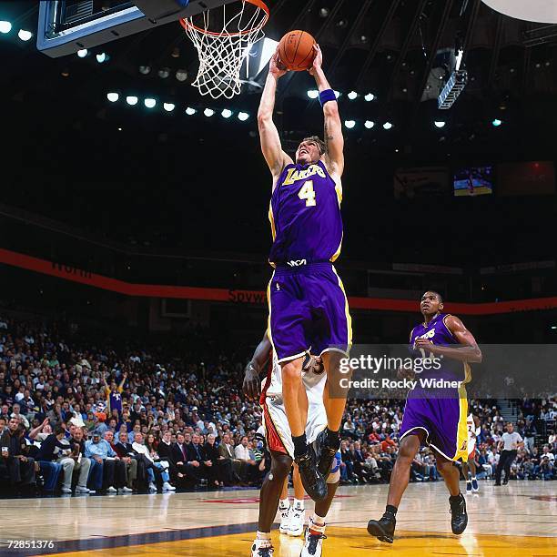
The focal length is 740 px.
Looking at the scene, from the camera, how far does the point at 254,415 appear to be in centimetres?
2053

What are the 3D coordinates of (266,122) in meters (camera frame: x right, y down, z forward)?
(-0.08, -1.04, 4.93)

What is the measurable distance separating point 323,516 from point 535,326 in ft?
109

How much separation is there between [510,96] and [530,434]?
38.4 feet

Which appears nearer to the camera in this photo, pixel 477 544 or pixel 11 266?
pixel 477 544

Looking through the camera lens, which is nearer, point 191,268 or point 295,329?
point 295,329

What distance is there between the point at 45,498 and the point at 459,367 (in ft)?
22.3

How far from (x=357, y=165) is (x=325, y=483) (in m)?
27.7

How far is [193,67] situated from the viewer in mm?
19359

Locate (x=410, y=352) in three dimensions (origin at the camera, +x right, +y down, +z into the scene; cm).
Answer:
(127, 71, 708)

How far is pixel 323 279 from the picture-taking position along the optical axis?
176 inches

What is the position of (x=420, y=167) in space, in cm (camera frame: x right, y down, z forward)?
(627, -490, 3262)

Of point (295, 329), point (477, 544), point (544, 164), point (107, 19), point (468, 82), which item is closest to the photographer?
point (295, 329)

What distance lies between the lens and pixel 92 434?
1274cm

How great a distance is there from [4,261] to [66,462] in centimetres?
1417

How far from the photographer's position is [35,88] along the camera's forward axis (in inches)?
725

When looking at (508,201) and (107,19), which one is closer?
(107,19)

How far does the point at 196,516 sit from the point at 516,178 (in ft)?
89.4

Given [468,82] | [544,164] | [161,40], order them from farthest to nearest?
[544,164], [468,82], [161,40]

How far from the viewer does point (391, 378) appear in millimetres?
31156

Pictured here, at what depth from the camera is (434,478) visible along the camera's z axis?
21.5 meters

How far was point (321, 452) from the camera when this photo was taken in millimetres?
4496

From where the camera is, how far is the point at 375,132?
79.8 feet
